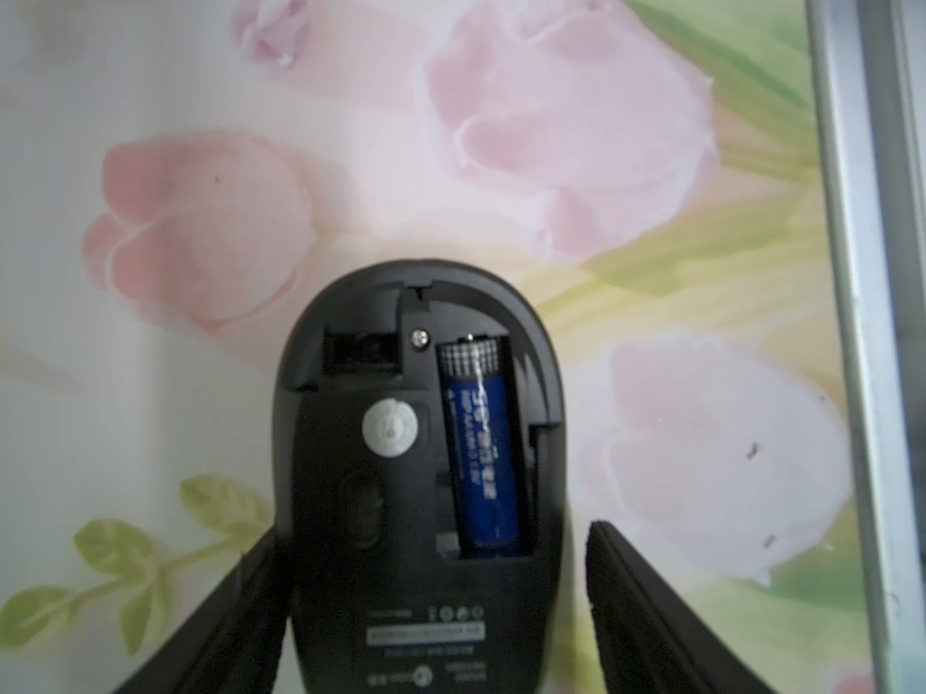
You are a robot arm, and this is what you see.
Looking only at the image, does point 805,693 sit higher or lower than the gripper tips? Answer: lower
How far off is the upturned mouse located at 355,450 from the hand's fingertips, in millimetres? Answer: approximately 35 millimetres
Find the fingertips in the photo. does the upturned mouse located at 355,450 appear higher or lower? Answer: higher
